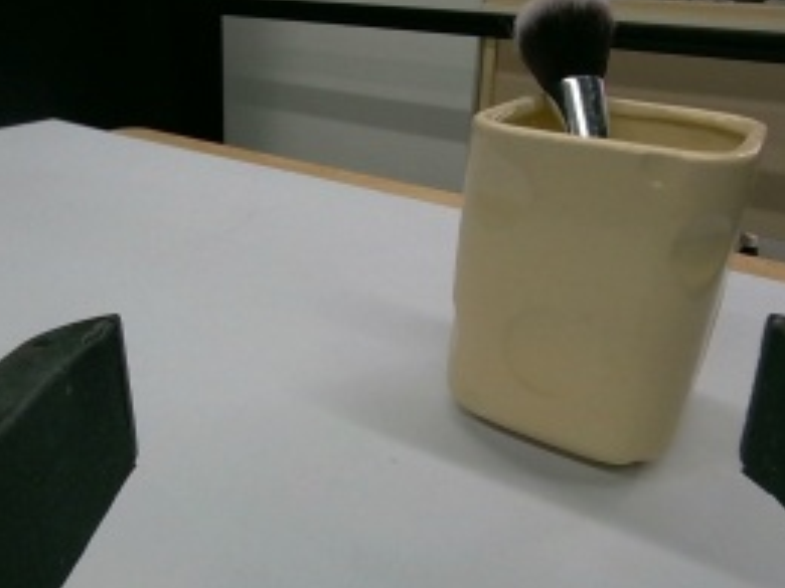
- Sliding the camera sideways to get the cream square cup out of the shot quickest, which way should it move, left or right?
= left
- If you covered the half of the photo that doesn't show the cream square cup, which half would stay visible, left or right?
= right
